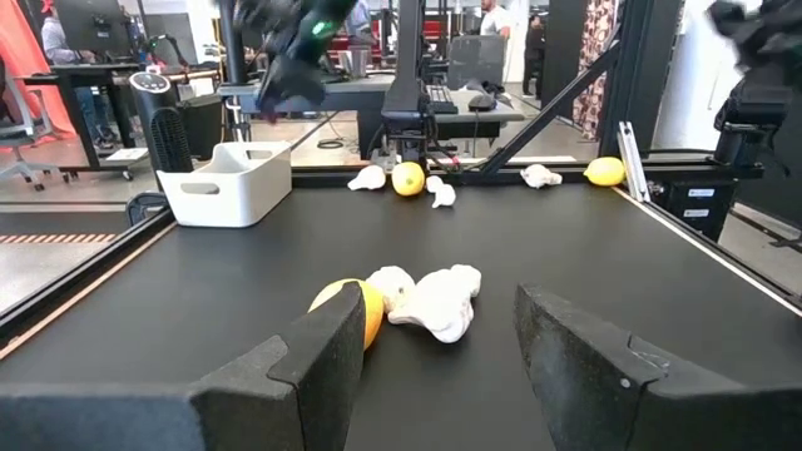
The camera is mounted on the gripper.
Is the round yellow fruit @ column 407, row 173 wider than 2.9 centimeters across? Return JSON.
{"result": true}
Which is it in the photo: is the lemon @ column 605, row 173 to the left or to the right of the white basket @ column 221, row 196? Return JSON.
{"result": "right"}
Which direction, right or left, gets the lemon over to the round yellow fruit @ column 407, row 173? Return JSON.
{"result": "left"}
